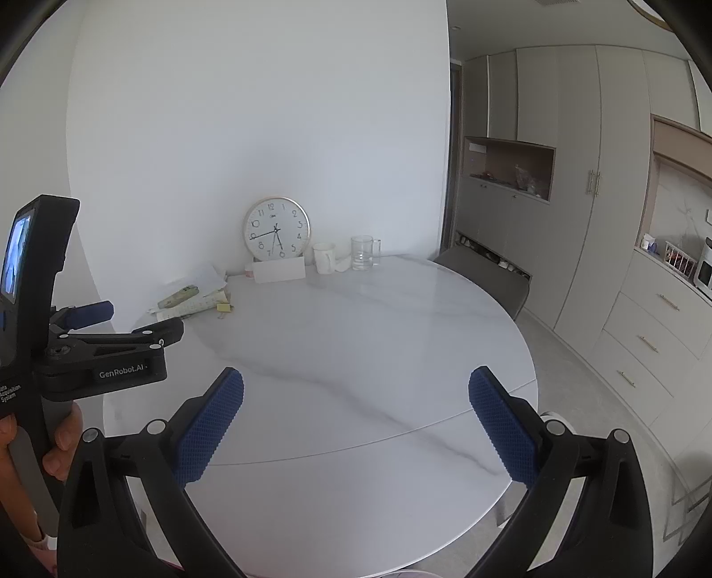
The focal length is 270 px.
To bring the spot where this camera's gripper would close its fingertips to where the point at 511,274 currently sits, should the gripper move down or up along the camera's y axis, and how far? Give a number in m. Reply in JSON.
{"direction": "up", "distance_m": 0.103}

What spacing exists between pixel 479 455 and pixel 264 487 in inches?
15.29

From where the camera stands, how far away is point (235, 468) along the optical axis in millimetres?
385

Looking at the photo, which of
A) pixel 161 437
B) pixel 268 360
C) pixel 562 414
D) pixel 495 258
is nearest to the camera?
pixel 161 437

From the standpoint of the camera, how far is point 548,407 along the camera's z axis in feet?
4.07

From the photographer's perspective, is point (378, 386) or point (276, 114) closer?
point (378, 386)

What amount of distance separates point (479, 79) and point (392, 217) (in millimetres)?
2149

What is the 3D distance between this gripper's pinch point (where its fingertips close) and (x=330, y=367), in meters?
0.52

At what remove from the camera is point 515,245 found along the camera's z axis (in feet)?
6.88

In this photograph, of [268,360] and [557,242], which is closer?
[268,360]

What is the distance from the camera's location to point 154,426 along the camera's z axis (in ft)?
0.21

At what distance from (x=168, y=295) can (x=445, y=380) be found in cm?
96.4

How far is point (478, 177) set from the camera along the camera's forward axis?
242.7cm

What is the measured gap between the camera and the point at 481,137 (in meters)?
2.12

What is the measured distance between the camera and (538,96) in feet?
4.38

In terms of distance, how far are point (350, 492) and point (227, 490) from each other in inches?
8.39

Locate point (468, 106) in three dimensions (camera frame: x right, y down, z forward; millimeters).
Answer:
(1144, -1885, 2127)

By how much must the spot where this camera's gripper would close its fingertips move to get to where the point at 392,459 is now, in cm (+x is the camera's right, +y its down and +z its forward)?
(6.4, 25.6, 29.0)

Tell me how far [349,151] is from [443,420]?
0.92m

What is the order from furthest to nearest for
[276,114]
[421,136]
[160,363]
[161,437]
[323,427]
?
[421,136], [276,114], [323,427], [160,363], [161,437]

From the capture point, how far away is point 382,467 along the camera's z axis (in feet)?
1.33

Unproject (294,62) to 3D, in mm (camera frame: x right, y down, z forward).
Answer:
(-215, -814, 695)

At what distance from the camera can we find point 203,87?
639mm

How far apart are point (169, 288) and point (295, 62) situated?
976 millimetres

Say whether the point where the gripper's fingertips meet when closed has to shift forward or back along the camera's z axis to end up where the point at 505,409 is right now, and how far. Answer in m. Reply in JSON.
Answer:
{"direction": "back", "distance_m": 0.049}

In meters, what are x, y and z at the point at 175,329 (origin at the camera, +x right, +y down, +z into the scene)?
(-0.130, 0.026, 0.167)

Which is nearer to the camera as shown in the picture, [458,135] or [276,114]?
[276,114]
